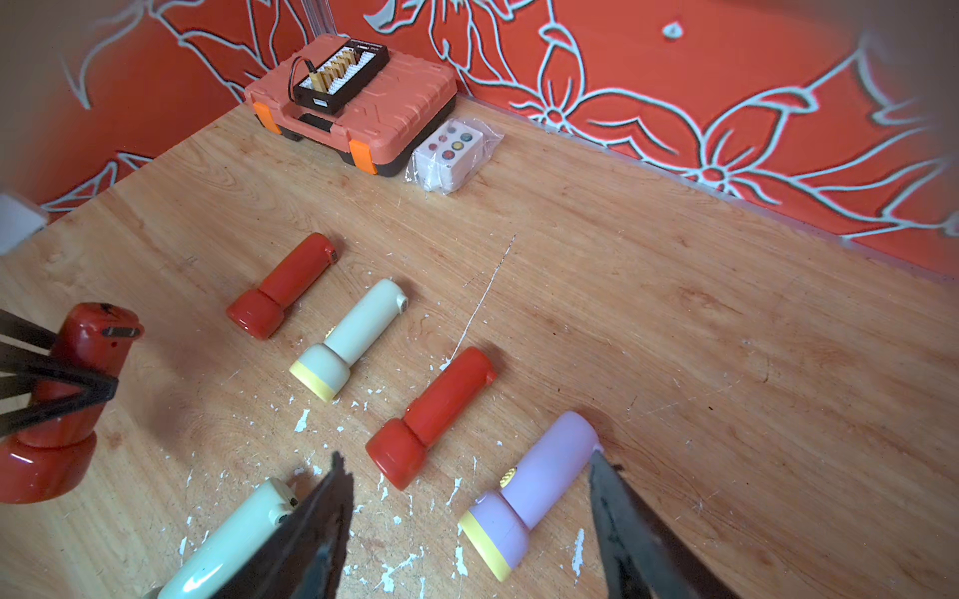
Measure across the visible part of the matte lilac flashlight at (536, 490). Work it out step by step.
Actual size ≈ 12.0 cm
Edges: (479, 552), (594, 429)
Size in the image = √((594 - 479)² + (552 - 429)²) = 168 px
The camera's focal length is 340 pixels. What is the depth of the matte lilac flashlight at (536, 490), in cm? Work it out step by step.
Depth = focal length · actual size / size in the image = 340 · 12.0 / 168 = 24.3 cm
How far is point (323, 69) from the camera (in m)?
0.471
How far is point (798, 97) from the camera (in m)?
0.356
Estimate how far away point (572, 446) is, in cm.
26.6
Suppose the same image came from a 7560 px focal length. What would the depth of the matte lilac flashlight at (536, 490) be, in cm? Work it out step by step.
Depth = focal length · actual size / size in the image = 7560 · 12.0 / 168 = 540.0 cm
